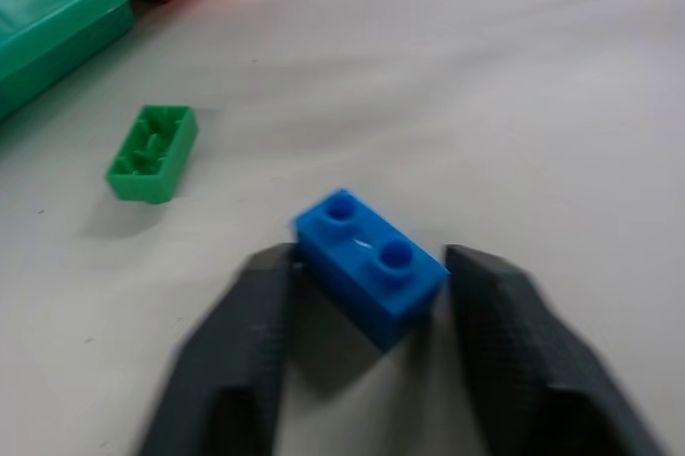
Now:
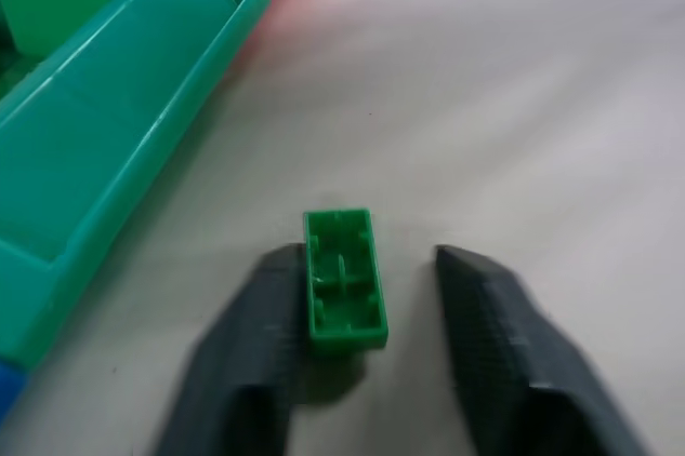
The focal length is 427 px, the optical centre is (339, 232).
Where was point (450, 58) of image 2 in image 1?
[360, 23]
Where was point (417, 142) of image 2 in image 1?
[304, 76]
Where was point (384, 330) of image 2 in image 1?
moved
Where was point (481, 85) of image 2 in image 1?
[375, 43]
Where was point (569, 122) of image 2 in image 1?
[432, 71]
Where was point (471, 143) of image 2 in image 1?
[346, 79]
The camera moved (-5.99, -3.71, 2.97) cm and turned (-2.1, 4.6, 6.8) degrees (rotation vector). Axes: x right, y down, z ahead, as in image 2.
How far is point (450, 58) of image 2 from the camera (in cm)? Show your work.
Same point in image 1: (360, 23)
Lens distortion: small
Corrected for the turn = (360, 23) rotated by (2.1, -4.6, -6.8) degrees = (299, 4)
Parallax in x = 299 - 450 = -151 px
Pixels from centre = 299 - 339 = -40 px
Depth = (focal length * move right - pixels from centre * move ahead) / parallax = (427 * (-5.99) - (-40) * 2.97) / (-151) = (-2557.73 - (-118.8)) / (-151) = -2438.93 / (-151) = 16.2 cm
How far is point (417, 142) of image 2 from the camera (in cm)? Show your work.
Same point in image 1: (304, 76)
Lens distortion: small
Corrected for the turn = (304, 76) rotated by (2.1, -4.6, -6.8) degrees = (249, 64)
Parallax in x = 249 - 417 = -168 px
Pixels from centre = 249 - 339 = -90 px
Depth = (focal length * move right - pixels from centre * move ahead) / parallax = (427 * (-5.99) - (-90) * 2.97) / (-168) = (-2557.73 - (-267.3)) / (-168) = -2290.43 / (-168) = 13.6 cm
